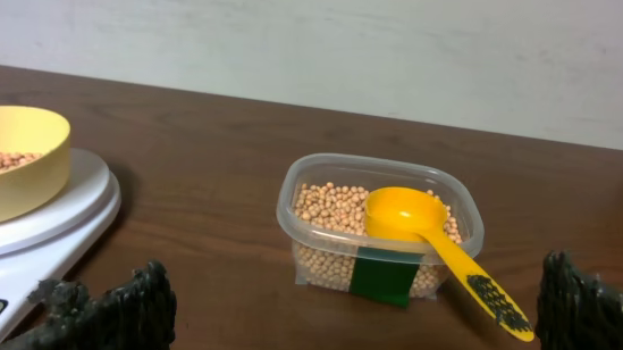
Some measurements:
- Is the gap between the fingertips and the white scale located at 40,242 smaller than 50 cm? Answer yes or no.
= Yes.
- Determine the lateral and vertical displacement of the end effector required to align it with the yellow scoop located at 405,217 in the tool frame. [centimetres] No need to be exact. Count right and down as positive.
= (4, 8)
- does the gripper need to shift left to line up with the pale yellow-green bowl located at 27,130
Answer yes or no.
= Yes.
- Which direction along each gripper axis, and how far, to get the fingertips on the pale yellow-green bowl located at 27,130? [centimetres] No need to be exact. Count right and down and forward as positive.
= (-28, 3, 23)
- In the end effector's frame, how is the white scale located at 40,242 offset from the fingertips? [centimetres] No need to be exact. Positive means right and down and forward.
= (-23, 9, 15)
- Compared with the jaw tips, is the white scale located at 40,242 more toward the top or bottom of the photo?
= Top.
